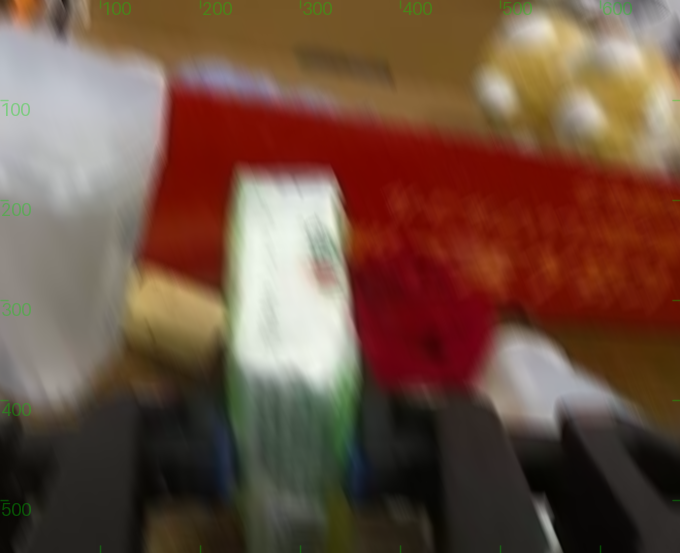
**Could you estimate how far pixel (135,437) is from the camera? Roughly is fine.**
90 mm.

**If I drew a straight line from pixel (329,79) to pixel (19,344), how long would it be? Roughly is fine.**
279 mm.

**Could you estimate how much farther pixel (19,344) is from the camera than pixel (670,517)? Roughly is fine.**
101 mm.

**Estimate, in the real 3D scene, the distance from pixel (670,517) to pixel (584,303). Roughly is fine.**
211 mm.

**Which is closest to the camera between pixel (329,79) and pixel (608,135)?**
Pixel (608,135).

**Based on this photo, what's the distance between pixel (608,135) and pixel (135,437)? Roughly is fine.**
245 mm.

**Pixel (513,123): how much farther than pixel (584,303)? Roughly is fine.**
53 mm.

